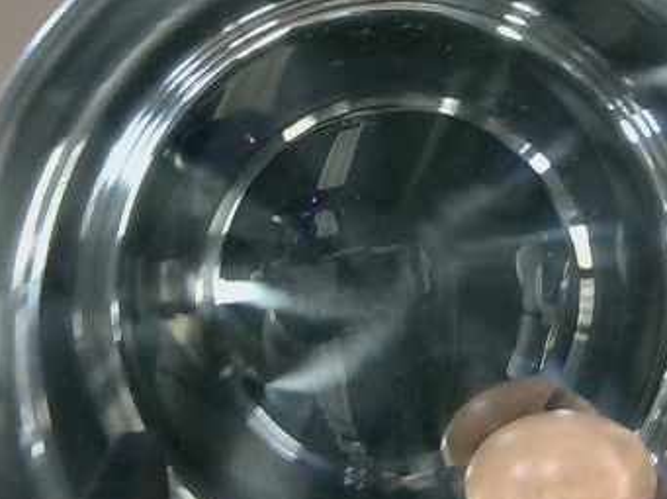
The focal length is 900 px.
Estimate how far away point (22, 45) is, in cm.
33.2
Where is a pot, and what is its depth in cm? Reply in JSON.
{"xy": [413, 126], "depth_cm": 30.4}
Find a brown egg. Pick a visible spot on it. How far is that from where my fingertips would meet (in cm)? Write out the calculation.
Where the fingertips would meet: pixel (435, 449), depth ≈ 16.0 cm
Brown egg: pixel (562, 482), depth ≈ 26.3 cm
Forward = object depth - fingertip depth = 26.3 - 16.0 = 10.3 cm
Right of the fingertips ≈ 4.4 cm
Down from the fingertips ≈ 4.7 cm
Straight-line distance = √(forward² + right² + down²) = √(10.3² + 4.4² + 4.7²) = 12.1 cm
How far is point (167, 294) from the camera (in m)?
0.283
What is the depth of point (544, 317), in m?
0.308
